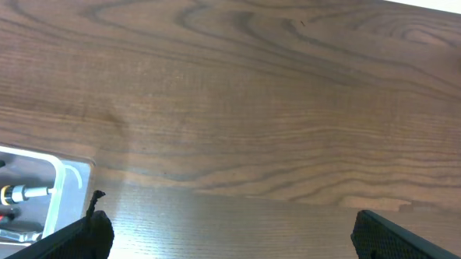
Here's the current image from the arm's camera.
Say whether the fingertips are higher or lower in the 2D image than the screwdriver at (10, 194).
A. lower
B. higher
A.
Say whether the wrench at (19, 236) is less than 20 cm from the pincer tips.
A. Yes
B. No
B.
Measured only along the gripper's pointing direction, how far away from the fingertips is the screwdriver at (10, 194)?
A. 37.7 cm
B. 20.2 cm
B.
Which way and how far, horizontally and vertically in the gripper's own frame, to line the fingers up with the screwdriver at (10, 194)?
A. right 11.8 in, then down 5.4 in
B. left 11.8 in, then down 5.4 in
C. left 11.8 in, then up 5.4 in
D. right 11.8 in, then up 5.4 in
B.
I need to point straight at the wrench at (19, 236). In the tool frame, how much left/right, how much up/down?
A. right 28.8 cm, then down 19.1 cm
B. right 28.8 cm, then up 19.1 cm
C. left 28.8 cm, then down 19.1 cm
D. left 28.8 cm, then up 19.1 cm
C.
